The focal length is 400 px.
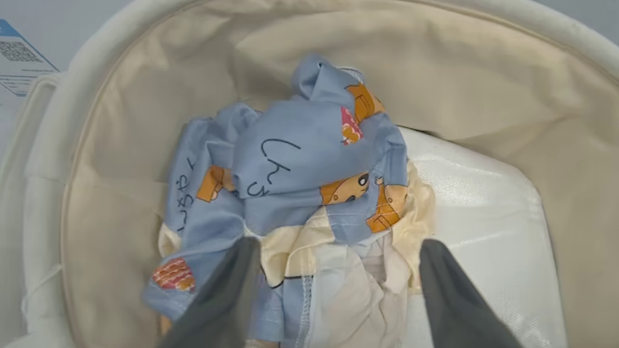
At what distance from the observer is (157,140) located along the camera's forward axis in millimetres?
224

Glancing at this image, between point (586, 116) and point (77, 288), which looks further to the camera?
point (586, 116)

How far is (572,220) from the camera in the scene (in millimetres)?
233

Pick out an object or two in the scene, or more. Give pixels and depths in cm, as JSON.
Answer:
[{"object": "clothes", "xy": [315, 167], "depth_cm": 19.5}]

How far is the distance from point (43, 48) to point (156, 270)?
0.20 m

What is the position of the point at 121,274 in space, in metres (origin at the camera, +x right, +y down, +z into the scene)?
(-0.086, 0.047, 0.191)

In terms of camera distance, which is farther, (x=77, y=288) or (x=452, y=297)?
(x=77, y=288)

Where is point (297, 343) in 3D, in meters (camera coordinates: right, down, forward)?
(-0.007, 0.091, 0.212)

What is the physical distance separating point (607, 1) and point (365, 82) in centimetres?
14.4

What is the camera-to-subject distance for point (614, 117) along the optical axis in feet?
0.66

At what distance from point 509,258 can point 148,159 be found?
0.22 m

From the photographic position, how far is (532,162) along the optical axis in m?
0.26

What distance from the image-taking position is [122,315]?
0.18 meters

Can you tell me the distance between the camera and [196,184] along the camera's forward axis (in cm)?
21.2

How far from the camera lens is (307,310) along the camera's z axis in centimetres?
20.4

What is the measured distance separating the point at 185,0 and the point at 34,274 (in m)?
0.14

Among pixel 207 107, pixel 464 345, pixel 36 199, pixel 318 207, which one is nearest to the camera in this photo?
pixel 464 345

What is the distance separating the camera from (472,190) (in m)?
0.27
